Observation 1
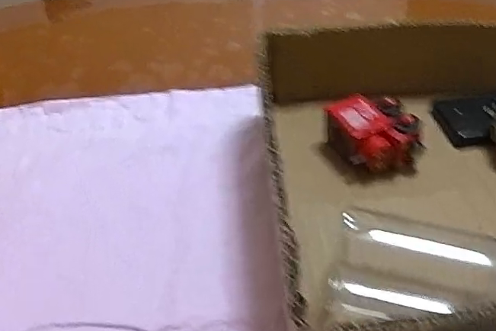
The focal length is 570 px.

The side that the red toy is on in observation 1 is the right.
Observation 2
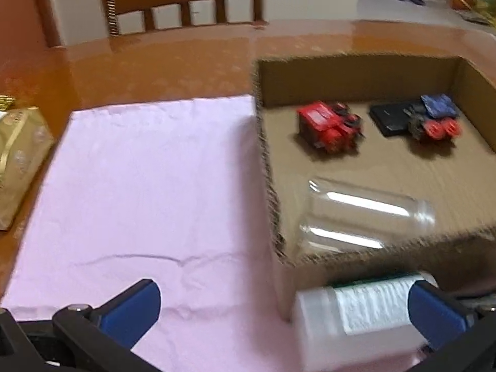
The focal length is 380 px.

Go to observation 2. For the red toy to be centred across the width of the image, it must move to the left.
